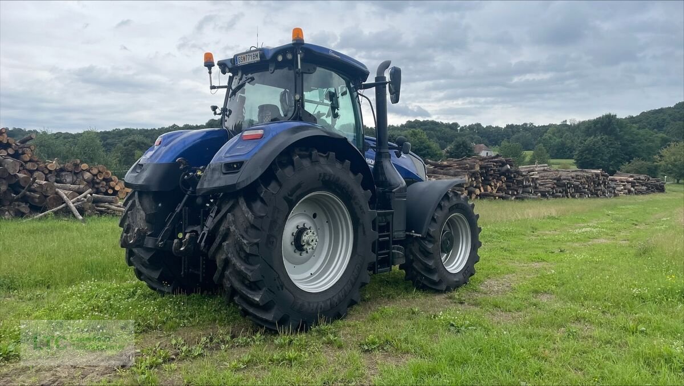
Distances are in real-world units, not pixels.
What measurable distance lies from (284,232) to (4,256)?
4.98 meters

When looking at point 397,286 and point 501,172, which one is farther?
point 501,172

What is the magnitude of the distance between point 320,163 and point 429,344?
1.85 metres

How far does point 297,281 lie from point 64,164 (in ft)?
39.8

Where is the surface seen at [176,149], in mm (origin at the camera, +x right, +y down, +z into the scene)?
(-1662, -439, 4812)

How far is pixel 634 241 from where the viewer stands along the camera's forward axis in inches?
433

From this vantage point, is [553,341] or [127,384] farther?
[553,341]

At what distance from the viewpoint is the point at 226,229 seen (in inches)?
155

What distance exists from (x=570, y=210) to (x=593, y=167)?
1739 inches

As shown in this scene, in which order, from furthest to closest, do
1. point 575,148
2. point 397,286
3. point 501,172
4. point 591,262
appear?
1. point 575,148
2. point 501,172
3. point 591,262
4. point 397,286

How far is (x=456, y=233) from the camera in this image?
6652 mm

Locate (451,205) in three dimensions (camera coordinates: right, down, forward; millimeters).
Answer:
(1418, 158, 6176)

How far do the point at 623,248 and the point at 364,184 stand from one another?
722 centimetres

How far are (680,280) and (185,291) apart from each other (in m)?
6.21

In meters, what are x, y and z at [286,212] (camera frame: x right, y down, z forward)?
(-0.48, 0.17, 4.13)

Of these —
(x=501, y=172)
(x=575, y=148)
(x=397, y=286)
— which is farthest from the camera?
(x=575, y=148)

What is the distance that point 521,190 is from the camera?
77.6 feet

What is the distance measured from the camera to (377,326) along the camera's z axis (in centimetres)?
438

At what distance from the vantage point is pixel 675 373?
3473 millimetres

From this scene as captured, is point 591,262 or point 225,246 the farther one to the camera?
point 591,262

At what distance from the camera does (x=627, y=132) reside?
6912 cm

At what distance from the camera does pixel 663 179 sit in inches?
2178

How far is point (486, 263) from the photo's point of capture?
7.89 meters
